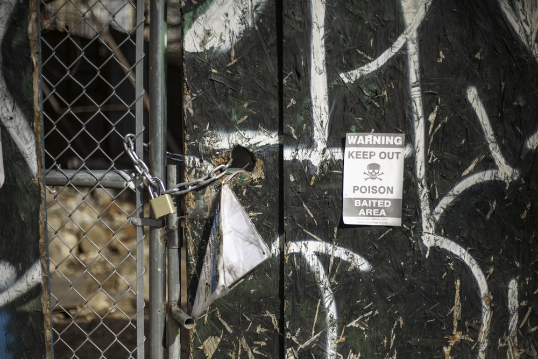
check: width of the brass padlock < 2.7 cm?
no
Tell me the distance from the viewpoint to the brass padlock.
Close to 164 cm.
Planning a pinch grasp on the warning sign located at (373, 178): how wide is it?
About 16 cm.
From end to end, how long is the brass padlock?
Best guess, 10 cm.
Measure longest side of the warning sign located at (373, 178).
Maybe 25 cm.
